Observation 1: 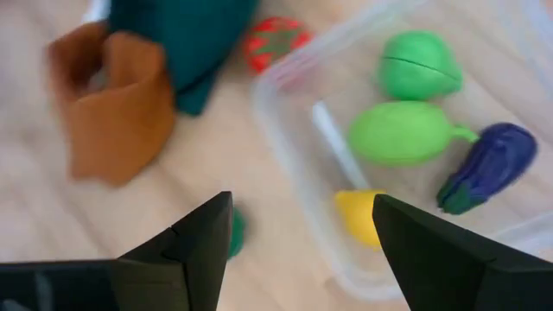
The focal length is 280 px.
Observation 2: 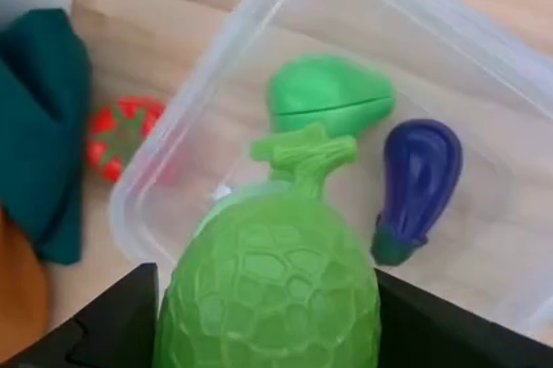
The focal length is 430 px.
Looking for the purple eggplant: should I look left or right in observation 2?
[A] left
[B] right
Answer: B
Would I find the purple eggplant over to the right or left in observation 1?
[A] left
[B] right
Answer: B
